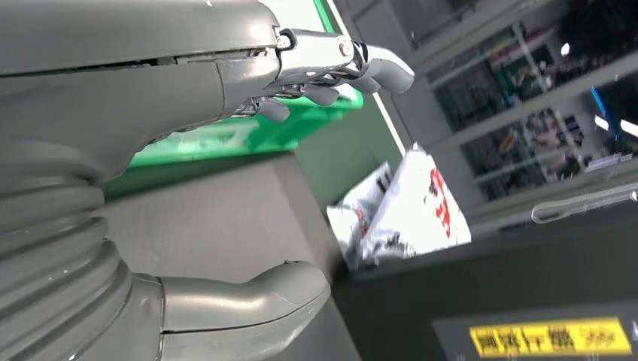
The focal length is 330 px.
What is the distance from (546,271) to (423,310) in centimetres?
10.2

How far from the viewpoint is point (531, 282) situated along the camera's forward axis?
0.226 m

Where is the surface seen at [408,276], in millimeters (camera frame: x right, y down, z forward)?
(76, 81, 280)

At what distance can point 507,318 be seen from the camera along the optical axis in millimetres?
240

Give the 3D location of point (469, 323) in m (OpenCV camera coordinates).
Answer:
(0.118, 0.113, 0.258)

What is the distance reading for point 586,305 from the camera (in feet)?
0.692

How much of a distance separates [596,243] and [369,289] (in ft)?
0.579

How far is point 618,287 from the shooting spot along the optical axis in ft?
0.654

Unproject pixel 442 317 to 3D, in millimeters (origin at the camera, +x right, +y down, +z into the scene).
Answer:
(101, 112, 270)

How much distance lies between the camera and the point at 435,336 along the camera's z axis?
0.908ft

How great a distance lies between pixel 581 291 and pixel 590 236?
0.126 ft

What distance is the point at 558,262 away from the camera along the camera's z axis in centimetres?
21.4

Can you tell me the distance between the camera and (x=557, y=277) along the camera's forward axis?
0.216m

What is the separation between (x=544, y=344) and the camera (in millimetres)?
230

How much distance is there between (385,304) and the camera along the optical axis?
29.9cm
